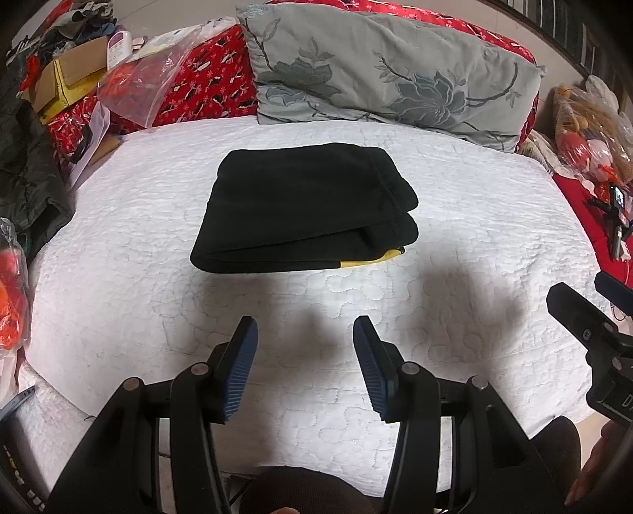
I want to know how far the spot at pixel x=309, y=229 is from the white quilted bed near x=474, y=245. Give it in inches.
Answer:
8.0 inches.
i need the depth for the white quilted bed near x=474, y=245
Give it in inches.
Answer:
9.5 inches.
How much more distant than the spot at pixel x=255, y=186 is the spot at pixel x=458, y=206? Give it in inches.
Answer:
1.6 inches.
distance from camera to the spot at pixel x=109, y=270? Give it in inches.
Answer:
8.9 inches.
